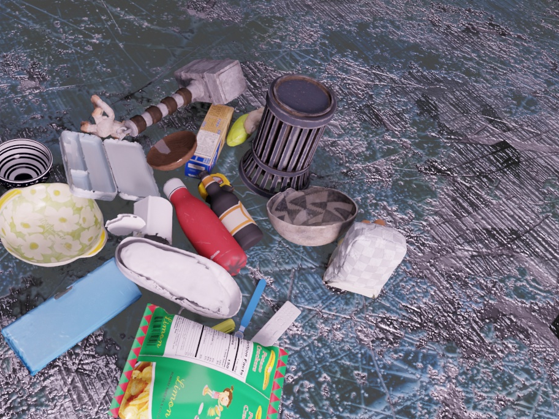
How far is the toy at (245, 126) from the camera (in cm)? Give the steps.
Endpoints: (263, 107), (228, 145)
Real span ~ 11.9 cm
Span in pixels = sqrt((263 - 228)**2 + (145 - 107)**2) = 52 px
Focal length ~ 560 px
Depth = focal length * real span / span in pixels = 560 * 11.9 / 52 = 128.2 cm
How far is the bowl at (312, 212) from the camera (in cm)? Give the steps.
Endpoints: (266, 212), (357, 212)
Real span ~ 18.3 cm
Span in pixels = 357 - 266 = 91 px
Depth = focal length * real span / span in pixels = 560 * 18.3 / 91 = 112.6 cm
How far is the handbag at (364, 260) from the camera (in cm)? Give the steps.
Endpoints: (384, 226), (345, 290)
Real span ~ 14.3 cm
Span in pixels = sqrt((384 - 345)**2 + (290 - 226)**2) = 75 px
Depth = focal length * real span / span in pixels = 560 * 14.3 / 75 = 106.8 cm
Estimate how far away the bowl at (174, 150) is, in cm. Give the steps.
Endpoints: (150, 166), (196, 135)
Real span ~ 11.5 cm
Span in pixels = sqrt((196 - 150)**2 + (166 - 135)**2) = 55 px
Depth = focal length * real span / span in pixels = 560 * 11.5 / 55 = 117.1 cm
